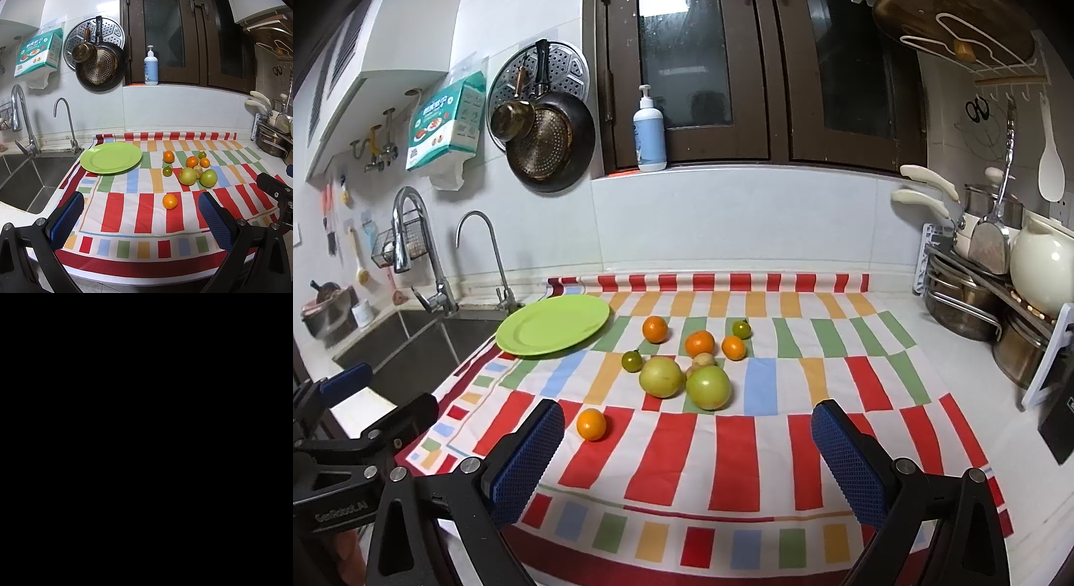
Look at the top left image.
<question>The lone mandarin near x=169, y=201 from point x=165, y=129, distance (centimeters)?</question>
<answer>41.1 cm</answer>
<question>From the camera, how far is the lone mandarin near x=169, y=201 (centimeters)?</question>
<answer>28.1 cm</answer>
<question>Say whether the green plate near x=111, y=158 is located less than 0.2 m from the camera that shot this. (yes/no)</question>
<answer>no</answer>
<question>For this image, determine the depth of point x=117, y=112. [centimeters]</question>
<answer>60.4 cm</answer>
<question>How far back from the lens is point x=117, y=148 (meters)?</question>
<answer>0.545 m</answer>
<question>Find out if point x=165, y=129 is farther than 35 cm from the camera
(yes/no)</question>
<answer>yes</answer>
